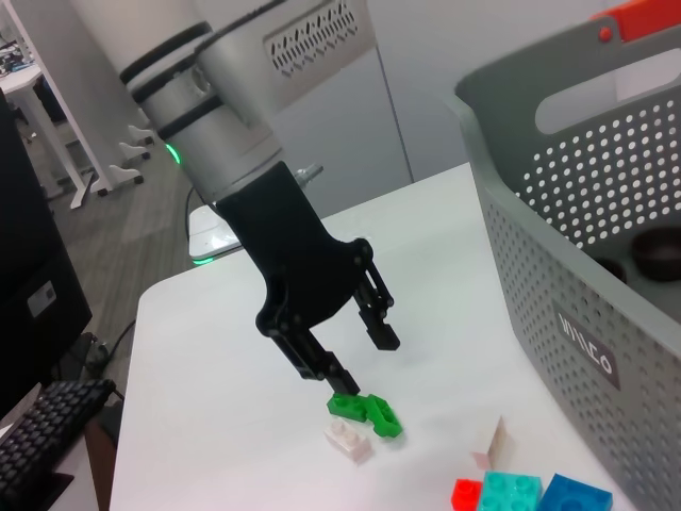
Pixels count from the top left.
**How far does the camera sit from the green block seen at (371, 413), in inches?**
Approximately 17.3 inches

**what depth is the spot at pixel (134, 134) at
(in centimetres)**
Approximately 373.1 centimetres

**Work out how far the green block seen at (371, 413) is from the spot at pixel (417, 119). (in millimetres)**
Approximately 550 millimetres

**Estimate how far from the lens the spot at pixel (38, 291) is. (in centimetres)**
Approximately 85.8 centimetres

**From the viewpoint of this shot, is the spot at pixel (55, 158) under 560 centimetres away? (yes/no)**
Yes

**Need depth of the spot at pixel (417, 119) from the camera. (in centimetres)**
Approximately 89.4 centimetres

